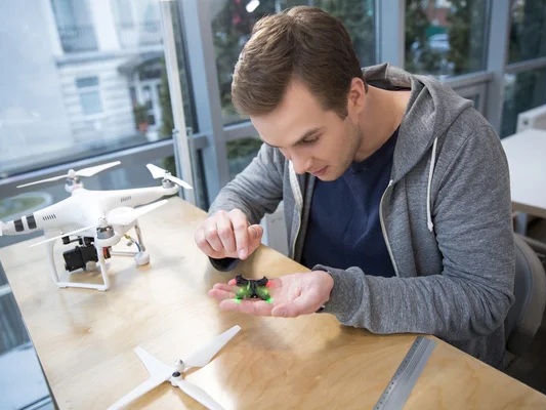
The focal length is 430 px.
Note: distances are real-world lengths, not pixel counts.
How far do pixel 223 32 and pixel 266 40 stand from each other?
1.31m

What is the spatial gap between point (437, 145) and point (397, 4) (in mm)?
1962

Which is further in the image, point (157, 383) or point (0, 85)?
point (0, 85)

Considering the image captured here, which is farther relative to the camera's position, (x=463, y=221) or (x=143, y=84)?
(x=143, y=84)

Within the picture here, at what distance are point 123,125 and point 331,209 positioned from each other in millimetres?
1134

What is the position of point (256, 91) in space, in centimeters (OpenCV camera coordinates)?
(-3, -21, 81)

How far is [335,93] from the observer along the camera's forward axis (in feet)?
2.73

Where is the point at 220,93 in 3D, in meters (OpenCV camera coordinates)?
(-0.24, -0.52, 2.01)

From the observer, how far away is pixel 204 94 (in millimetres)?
1936

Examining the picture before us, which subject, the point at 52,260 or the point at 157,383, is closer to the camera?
the point at 157,383

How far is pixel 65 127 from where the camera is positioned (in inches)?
67.9

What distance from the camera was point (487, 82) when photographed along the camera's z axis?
3.36 meters

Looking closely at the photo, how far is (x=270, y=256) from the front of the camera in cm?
112

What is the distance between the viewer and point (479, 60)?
3.40 m

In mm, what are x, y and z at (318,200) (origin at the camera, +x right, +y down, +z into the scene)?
(127, -13, 1203)

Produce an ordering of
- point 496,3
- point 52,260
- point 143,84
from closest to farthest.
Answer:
point 52,260
point 143,84
point 496,3

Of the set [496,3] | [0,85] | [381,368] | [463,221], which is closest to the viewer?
[381,368]

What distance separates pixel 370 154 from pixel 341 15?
5.77 ft

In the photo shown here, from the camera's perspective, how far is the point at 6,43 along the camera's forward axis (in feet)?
5.04

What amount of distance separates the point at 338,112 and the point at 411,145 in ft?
0.63

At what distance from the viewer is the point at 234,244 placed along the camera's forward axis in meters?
0.99

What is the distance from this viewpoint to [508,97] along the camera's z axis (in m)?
3.67

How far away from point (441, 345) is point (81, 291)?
32.4 inches
